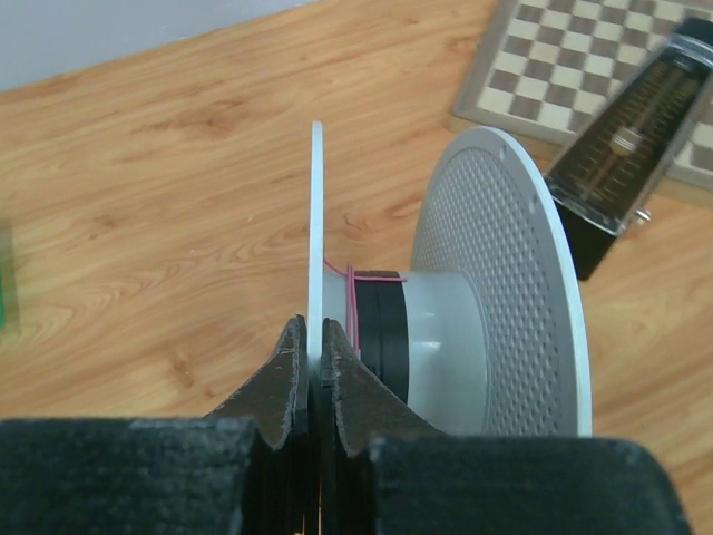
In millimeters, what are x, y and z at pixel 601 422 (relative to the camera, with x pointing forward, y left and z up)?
(387, -190, -121)

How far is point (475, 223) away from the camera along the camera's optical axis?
187 mm

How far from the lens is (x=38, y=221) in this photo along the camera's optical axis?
45.9 centimetres

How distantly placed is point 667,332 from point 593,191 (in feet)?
0.473

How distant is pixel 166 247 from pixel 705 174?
515 mm

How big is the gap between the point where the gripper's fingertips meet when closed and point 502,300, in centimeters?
6.2

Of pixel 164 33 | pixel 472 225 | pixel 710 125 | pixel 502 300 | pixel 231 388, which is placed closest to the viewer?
pixel 502 300

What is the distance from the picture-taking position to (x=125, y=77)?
21.94 inches

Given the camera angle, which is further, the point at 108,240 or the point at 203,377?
the point at 108,240

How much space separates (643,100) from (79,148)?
1.714ft

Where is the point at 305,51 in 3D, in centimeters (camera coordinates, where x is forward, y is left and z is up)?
(58.3, 6.3, 26.2)

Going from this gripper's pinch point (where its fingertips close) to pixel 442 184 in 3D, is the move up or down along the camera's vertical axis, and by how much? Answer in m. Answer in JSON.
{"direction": "up", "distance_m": 0.057}

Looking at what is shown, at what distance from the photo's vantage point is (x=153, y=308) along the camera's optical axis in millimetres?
420

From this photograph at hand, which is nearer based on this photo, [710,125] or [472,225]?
[472,225]

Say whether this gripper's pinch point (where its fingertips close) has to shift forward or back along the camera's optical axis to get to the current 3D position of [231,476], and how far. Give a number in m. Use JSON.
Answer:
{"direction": "back", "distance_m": 0.117}

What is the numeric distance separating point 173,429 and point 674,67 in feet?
1.214

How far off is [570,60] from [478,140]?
1.460 ft

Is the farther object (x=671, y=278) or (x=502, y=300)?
(x=671, y=278)

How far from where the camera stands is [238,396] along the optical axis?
8.6 cm

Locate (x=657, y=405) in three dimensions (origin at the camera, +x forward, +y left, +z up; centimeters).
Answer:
(39.5, -23.7, -10.9)

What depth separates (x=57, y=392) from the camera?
380 millimetres

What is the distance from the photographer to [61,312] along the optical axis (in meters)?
0.414

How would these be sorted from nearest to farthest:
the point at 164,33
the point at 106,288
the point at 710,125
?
the point at 106,288, the point at 710,125, the point at 164,33

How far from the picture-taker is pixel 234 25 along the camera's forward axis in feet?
1.988

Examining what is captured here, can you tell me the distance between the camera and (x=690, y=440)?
383mm

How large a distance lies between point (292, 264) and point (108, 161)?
0.790 feet

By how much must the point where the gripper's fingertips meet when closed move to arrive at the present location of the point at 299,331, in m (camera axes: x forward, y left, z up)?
(-0.021, 0.003, 0.002)
